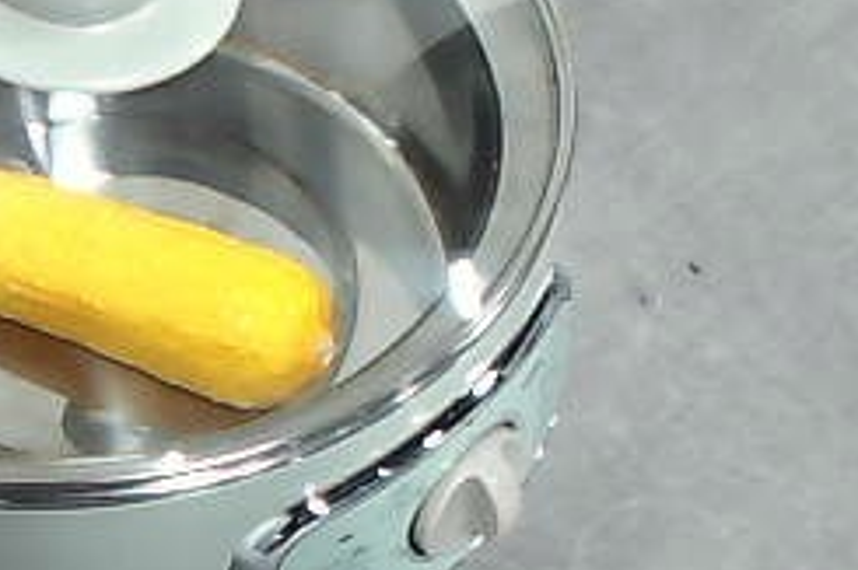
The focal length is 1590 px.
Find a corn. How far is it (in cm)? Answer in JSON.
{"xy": [110, 281], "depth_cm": 41.8}
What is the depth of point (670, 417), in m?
0.531
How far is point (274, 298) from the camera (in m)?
0.423
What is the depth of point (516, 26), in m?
0.440
